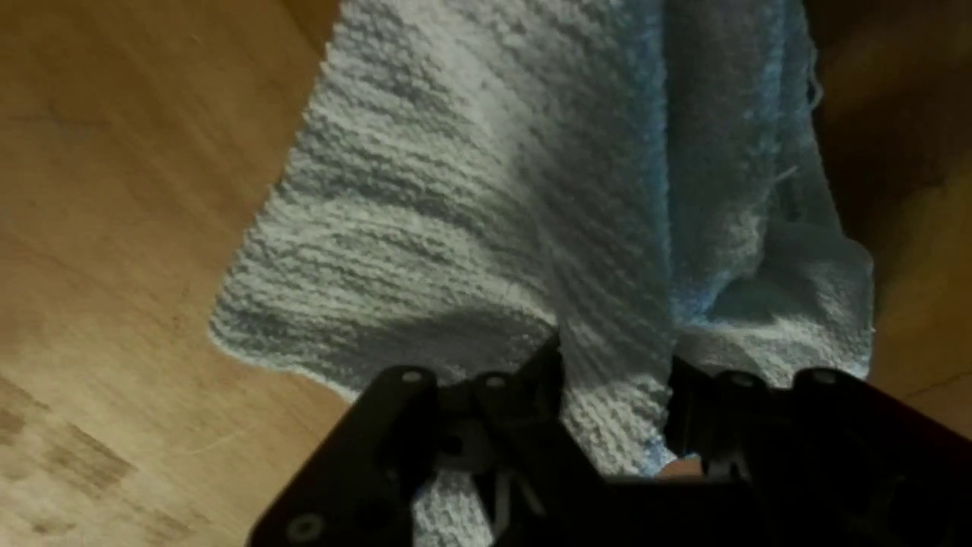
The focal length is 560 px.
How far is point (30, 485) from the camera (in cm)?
21.7
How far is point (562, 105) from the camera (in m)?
0.121
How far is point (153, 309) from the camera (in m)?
0.172
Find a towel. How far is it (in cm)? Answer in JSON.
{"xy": [555, 172], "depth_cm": 12.7}
